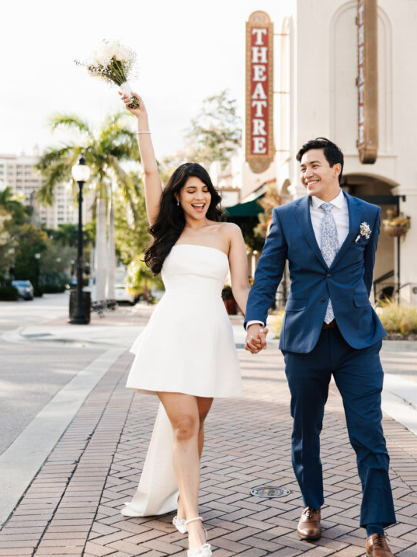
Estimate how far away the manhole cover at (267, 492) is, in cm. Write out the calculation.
Edge pixels: (251, 490), (289, 494)
Real size ≈ 24.3 cm
Apparent size = √((289 − 251)² + (494 − 490)²) = 38 px
Focal length ≈ 740 px
Depth = focal length × real size / apparent size = 740 × 24.3 / 38 = 473.2 cm
